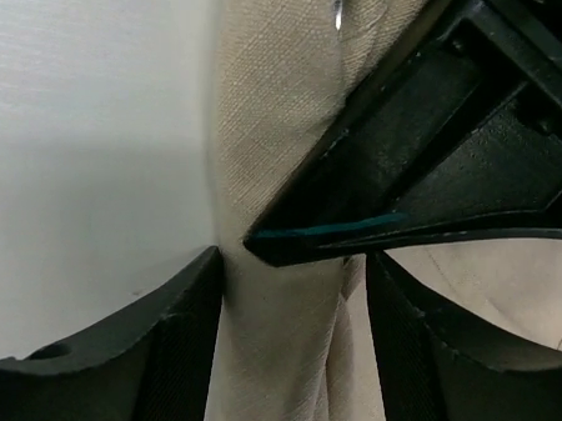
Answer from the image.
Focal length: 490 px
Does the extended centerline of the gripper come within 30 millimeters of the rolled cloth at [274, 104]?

no

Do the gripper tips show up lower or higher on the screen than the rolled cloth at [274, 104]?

lower

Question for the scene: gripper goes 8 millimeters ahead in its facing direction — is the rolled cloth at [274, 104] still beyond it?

yes

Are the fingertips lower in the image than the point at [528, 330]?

no

